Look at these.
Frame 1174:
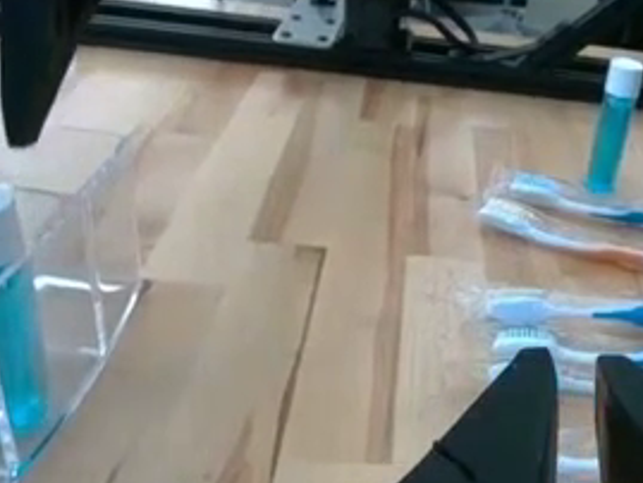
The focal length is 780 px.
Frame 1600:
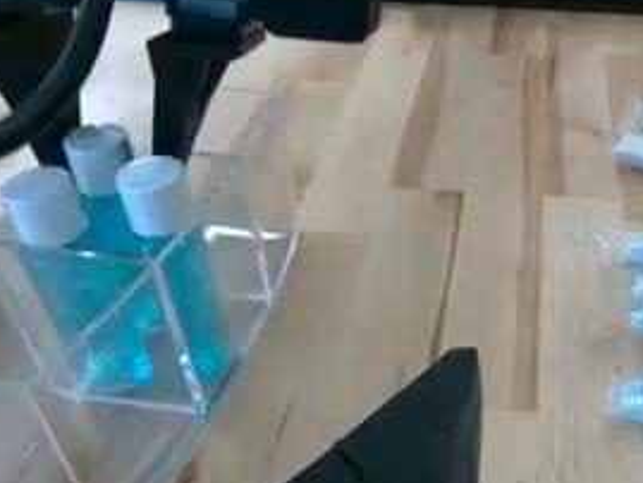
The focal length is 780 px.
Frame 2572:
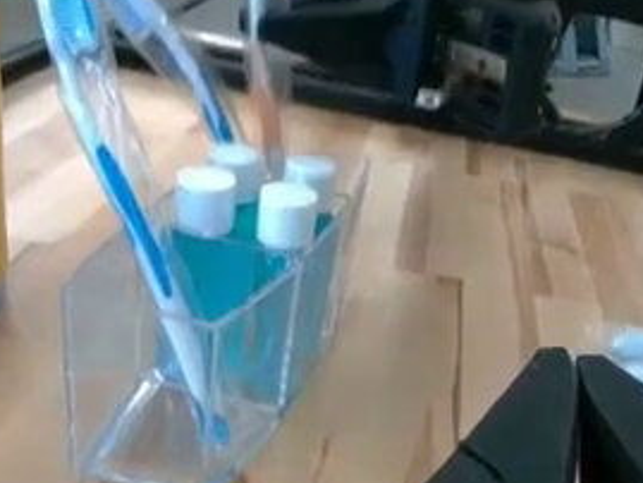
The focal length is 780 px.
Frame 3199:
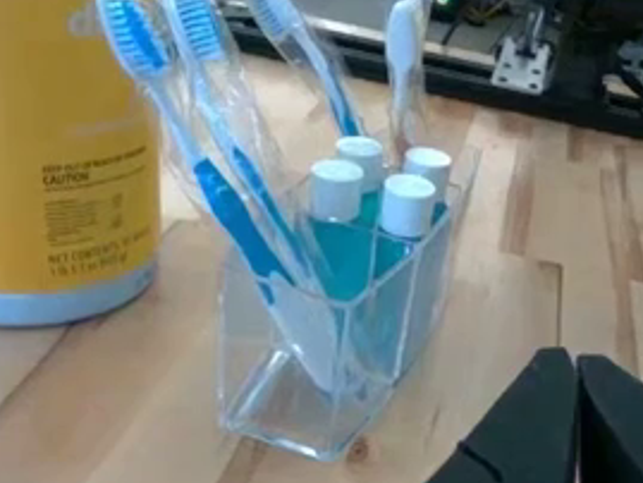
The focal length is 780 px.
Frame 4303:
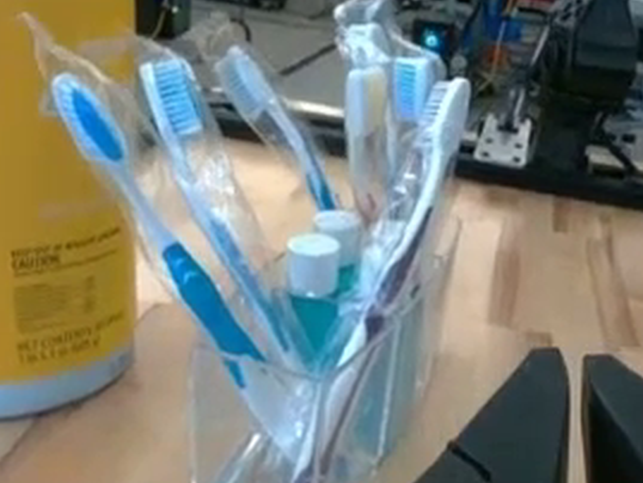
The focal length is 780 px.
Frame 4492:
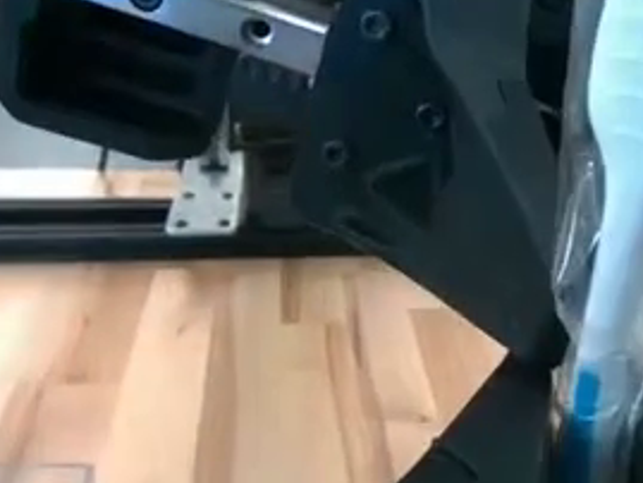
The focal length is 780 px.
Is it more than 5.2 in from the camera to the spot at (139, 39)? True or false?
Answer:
true
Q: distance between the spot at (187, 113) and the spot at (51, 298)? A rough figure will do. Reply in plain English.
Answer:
Straight-line distance, the spot at (187, 113) to the spot at (51, 298): 23 in.
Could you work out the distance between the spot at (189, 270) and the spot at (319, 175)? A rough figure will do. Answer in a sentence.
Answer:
From the spot at (189, 270) to the spot at (319, 175) it is 24 in.
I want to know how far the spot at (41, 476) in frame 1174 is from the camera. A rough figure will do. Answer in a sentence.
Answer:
The distance from the camera to the spot at (41, 476) in frame 1174 is 12 in.
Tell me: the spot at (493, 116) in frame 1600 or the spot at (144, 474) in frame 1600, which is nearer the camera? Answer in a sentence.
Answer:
Between the spot at (493, 116) in frame 1600 and the spot at (144, 474) in frame 1600, the one more in the foreground is the spot at (144, 474) in frame 1600.
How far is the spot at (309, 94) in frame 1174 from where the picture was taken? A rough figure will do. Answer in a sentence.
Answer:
The scene depth at the spot at (309, 94) in frame 1174 is 25 in.
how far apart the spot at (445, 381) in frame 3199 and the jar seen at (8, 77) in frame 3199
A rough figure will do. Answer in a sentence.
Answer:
The distance of the spot at (445, 381) in frame 3199 from the jar seen at (8, 77) in frame 3199 is about 9 in.
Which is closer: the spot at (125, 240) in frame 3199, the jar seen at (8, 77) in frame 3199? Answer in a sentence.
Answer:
Checking the spot at (125, 240) in frame 3199 against the jar seen at (8, 77) in frame 3199, the one with less depth is the jar seen at (8, 77) in frame 3199.
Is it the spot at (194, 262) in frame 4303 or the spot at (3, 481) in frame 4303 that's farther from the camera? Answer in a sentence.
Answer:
Seen from the camera, of the spot at (194, 262) in frame 4303 and the spot at (3, 481) in frame 4303 the further one is the spot at (3, 481) in frame 4303.
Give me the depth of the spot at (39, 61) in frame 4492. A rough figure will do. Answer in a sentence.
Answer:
In camera coordinates, the spot at (39, 61) in frame 4492 has a depth of 7 in.
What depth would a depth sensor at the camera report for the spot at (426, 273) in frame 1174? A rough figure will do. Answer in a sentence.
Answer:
Seen from the camera, the spot at (426, 273) in frame 1174 lies at a depth of 17 in.
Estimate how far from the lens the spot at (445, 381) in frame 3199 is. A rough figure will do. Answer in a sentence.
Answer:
The spot at (445, 381) in frame 3199 has a depth from the camera of 16 in.
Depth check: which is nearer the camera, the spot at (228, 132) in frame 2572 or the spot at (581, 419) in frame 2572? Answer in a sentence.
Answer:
In the comparison between the spot at (228, 132) in frame 2572 and the spot at (581, 419) in frame 2572, the closer to the camera is the spot at (581, 419) in frame 2572.
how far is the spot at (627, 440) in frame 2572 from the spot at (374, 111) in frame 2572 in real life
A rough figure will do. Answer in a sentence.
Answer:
The vector from the spot at (374, 111) in frame 2572 to the spot at (627, 440) in frame 2572 has a length of 27 in.
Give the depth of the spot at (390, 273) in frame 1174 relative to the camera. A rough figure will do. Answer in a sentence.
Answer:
Along the camera's viewing axis, the spot at (390, 273) in frame 1174 is 17 in out.
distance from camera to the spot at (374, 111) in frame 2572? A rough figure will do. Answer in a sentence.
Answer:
The range from the camera to the spot at (374, 111) in frame 2572 is 29 in.
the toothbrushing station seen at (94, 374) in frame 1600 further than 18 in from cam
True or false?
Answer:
false
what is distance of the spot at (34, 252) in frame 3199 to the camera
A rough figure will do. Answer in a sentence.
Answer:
The picture puts the spot at (34, 252) in frame 3199 at a depth of 16 in.
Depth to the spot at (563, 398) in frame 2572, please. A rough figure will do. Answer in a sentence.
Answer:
Looking through the camera, the spot at (563, 398) in frame 2572 is about 3 in away.
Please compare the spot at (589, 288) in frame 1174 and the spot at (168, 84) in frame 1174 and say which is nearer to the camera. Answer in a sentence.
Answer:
Depth-wise, of the spot at (589, 288) in frame 1174 and the spot at (168, 84) in frame 1174, the nearer is the spot at (589, 288) in frame 1174.
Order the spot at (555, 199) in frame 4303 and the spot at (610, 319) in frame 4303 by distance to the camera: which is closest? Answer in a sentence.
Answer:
Looking at the spot at (555, 199) in frame 4303 and the spot at (610, 319) in frame 4303, the camera sits closer to the spot at (610, 319) in frame 4303.
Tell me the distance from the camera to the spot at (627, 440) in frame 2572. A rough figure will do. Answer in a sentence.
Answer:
The camera sees the spot at (627, 440) in frame 2572 at a depth of 3 in.
